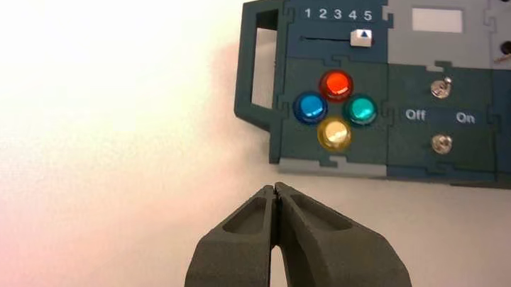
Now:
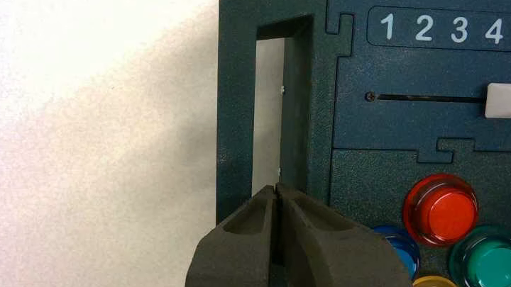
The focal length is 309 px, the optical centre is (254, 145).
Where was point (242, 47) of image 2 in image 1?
[249, 20]
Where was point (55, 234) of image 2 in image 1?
[154, 137]
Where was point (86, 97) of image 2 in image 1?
[181, 70]
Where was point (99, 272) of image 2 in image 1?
[173, 160]
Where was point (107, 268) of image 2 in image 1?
[177, 158]
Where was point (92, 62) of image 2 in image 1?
[186, 55]
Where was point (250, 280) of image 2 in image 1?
on the gripper
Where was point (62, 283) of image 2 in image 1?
[152, 166]
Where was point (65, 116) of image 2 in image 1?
[170, 79]
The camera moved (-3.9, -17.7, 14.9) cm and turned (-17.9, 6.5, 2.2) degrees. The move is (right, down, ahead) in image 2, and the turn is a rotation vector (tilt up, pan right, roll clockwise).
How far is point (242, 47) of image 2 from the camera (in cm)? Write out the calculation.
In image 1: (249, 20)
Lens distortion: small
With the camera's turn undone = (249, 20) rotated by (17.9, -6.5, -2.2) degrees = (201, -115)
Parallax in y = -115 - 47 = -162 px
Pixels from centre = -115 - 145 = -260 px
Depth = (focal length · move down - pixels from centre · move ahead) / parallax = (309 · (-17.7) - (-260) · 14.9) / (-162) = (-5469.3 - (-3874)) / (-162) = -1595.3 / (-162) = 9.8 cm
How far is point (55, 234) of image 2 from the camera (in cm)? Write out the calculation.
In image 1: (154, 137)
Lens distortion: small
With the camera's turn undone = (154, 137) rotated by (17.9, -6.5, -2.2) degrees = (104, 39)
Parallax in y = 39 - 234 = -195 px
Pixels from centre = 39 - 145 = -106 px
Depth = (focal length · move down - pixels from centre · move ahead) / parallax = (309 · (-17.7) - (-106) · 14.9) / (-195) = (-5469.3 - (-1579.4)) / (-195) = -3889.9 / (-195) = 19.9 cm
